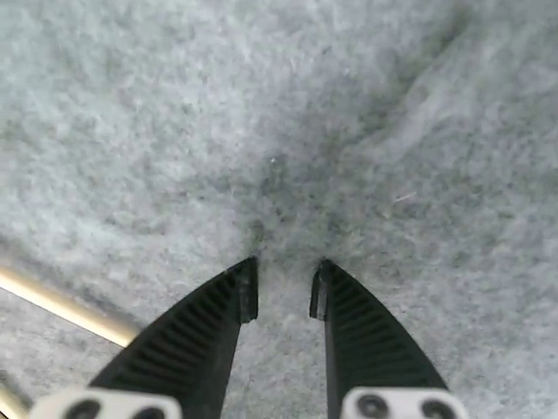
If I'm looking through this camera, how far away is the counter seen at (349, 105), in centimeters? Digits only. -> 9.6
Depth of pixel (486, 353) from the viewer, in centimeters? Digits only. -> 13.3
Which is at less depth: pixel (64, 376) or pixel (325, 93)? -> pixel (325, 93)
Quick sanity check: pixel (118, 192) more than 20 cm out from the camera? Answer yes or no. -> no
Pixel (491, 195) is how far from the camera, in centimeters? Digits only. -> 10.5
